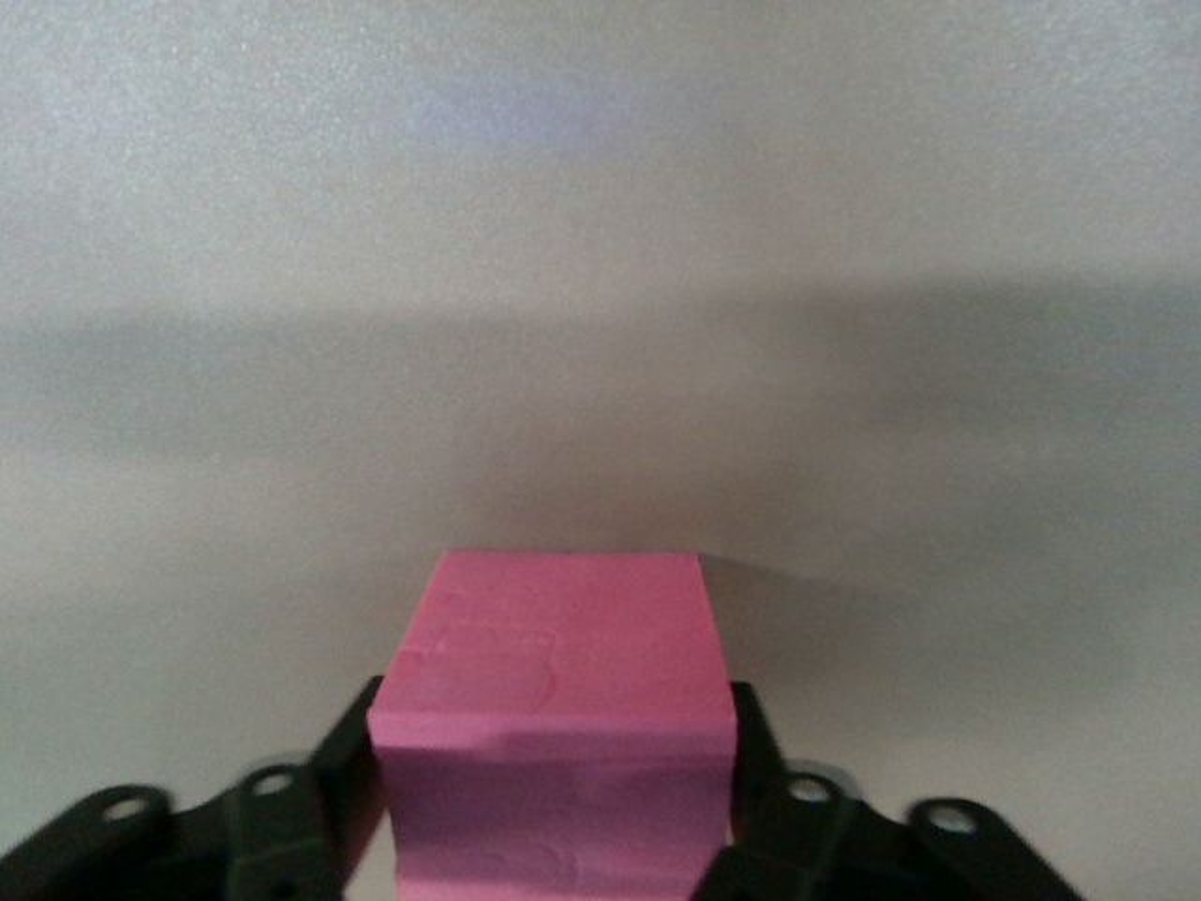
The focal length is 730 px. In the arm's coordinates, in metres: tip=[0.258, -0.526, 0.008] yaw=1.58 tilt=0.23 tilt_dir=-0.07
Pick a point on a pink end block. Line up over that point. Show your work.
Pink end block: at (552, 714)
Going straight down, the gripper lands at: (560, 733)
Error right in the picture ≈ 0.003 m
Error up in the picture ≈ 0.037 m
Picture right, in the arm's axes = (cos(yaw), sin(yaw)) = (cos(1.58), sin(1.58)) = (-0.009, 1.000)
Picture up, in the arm's axes = (-sin(yaw), cos(yaw)) = (-1.000, -0.009)
Move = error right × picture right + error up × picture up = 0.003 × (-0.009, 1.000) + 0.037 × (-1.000, -0.009) = (-0.037, 0.003) m
Target = tip + move = (0.258, -0.526) + (-0.037, 0.003) = (0.221, -0.523) m
Length of the move = √((-0.037)² + 0.003²) = 0.037 m
Already lined up (within 0.02 m)? 0.037 ≥ 0.02, so no
